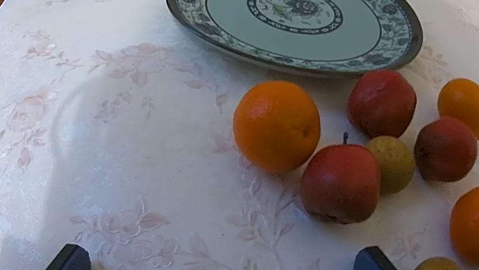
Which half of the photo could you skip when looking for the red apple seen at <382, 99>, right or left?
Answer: Left.
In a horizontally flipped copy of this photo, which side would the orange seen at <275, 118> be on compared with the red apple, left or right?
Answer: Right.
